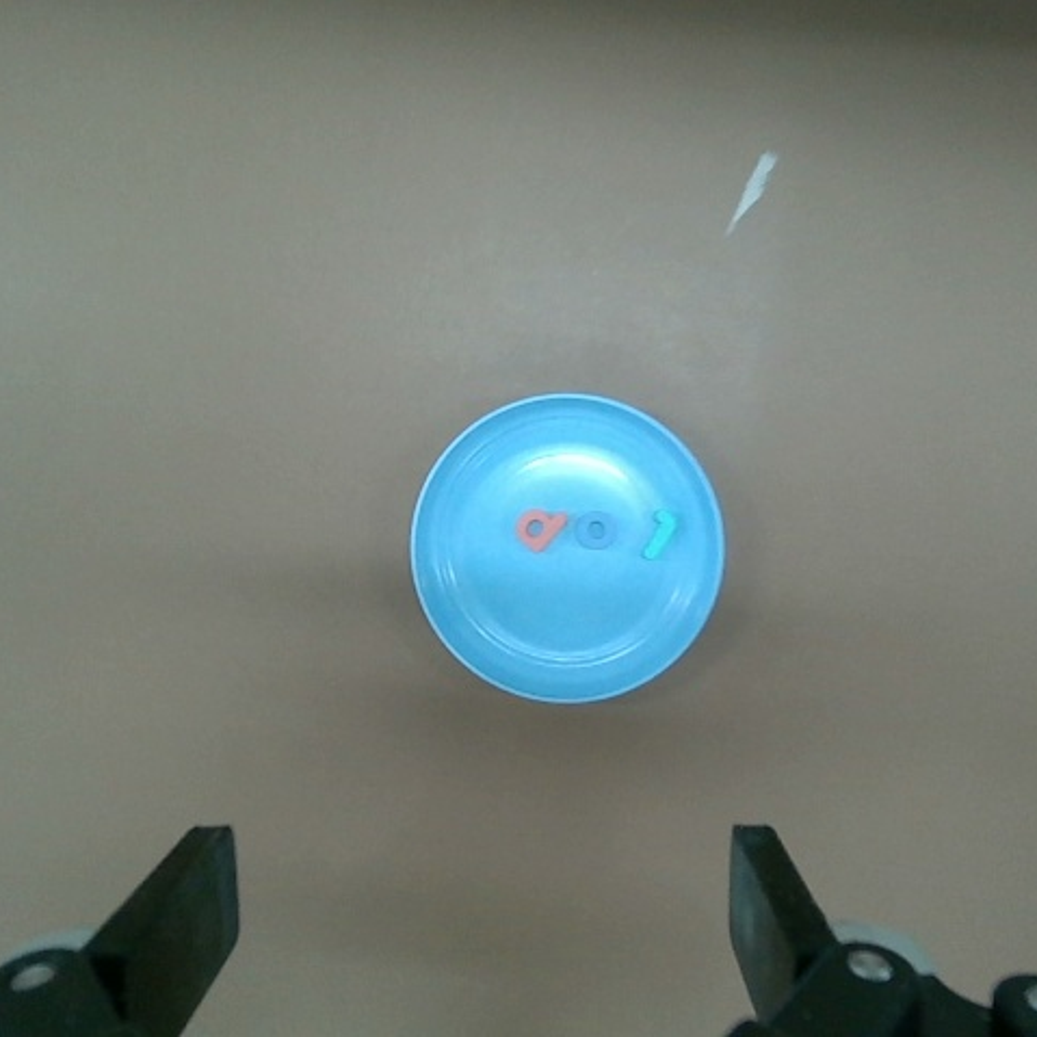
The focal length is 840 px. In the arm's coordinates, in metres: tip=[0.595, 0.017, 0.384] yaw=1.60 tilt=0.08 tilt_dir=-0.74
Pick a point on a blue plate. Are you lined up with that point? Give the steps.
Blue plate: at (568, 529)
Where the gripper would land: (555, 537)
Error right in the picture ≈ 0.008 m
Error up in the picture ≈ 0.005 m
Picture right, in the arm's axes = (cos(yaw), sin(yaw)) = (cos(1.60), sin(1.60)) = (-0.029, 1.000)
Picture up, in the arm's axes = (-sin(yaw), cos(yaw)) = (-1.000, -0.029)
Move = error right × picture right + error up × picture up = 0.008 × (-0.029, 1.000) + 0.005 × (-1.000, -0.029) = (-0.005, 0.008) m
Goal = tip + move = (0.595, 0.017) + (-0.005, 0.008) = (0.590, 0.025) m
Distance to move = √((-0.005)² + 0.008²) = 0.009 m
Lined up (within 0.02 m)? 0.009 < 0.02, so yes
